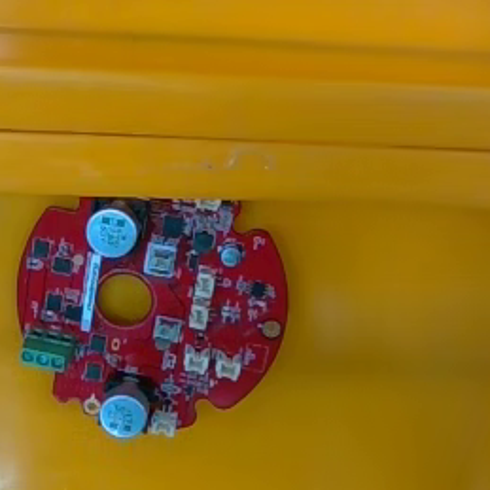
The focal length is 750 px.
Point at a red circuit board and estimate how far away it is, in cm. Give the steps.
Position in the image: (246, 313)
Endpoints: (19, 316), (286, 316)
Size in pixels = 286 - 19 = 267 px
Real size: about 8.9 cm
Depth = focal length * real size / size in pixels = 750 * 8.9 / 267 = 25.0 cm
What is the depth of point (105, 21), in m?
0.229
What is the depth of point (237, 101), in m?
0.175
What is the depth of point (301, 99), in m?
0.175
